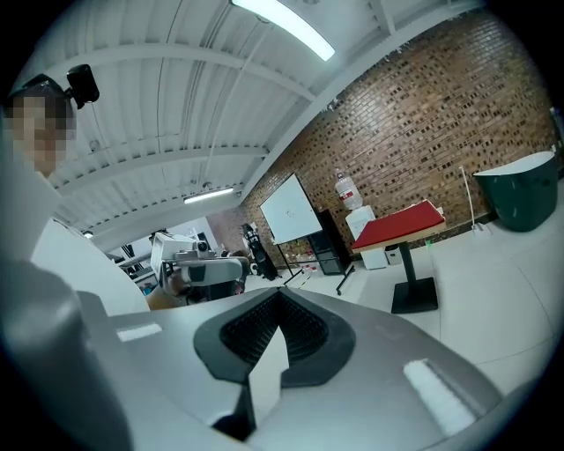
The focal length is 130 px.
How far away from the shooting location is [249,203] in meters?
3.989

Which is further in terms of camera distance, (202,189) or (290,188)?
(202,189)

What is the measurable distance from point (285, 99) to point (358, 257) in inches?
115.78

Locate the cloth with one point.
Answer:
(264,374)

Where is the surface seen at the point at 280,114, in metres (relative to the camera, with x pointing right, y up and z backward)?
(0.008, 1.986, -2.025)

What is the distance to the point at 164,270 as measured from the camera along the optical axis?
0.160 m

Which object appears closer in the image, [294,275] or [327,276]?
[327,276]

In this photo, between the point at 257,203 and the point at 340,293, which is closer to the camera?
the point at 340,293

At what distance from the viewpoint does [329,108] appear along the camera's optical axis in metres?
1.618

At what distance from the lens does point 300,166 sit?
2354mm

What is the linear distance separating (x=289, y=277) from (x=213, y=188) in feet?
10.208

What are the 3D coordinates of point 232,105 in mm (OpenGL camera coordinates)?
(-666, 1645, -1435)

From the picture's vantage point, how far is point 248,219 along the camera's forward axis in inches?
172.60

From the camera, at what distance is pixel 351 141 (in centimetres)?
161.1

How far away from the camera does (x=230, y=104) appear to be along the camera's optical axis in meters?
1.408

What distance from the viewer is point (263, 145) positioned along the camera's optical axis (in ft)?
9.097

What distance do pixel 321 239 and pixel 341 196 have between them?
2.361ft

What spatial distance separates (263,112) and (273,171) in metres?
1.259
